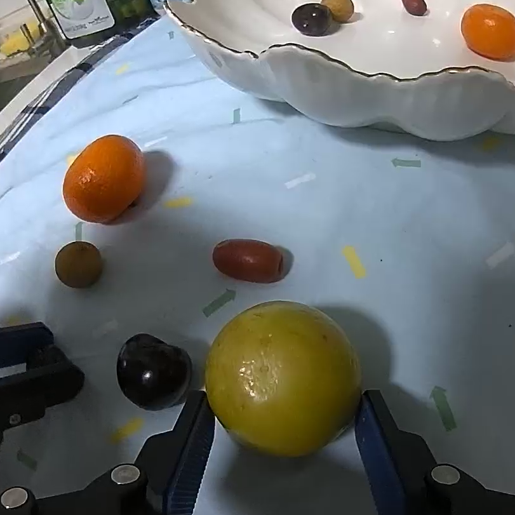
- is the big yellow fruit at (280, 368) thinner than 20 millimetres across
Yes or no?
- No.
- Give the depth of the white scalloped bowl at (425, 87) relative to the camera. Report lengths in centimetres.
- Around 11.5 centimetres.
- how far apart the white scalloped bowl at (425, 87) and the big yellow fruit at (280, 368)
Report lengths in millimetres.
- About 103 millimetres.
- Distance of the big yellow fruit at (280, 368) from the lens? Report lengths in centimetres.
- I'd estimate 9.9 centimetres.
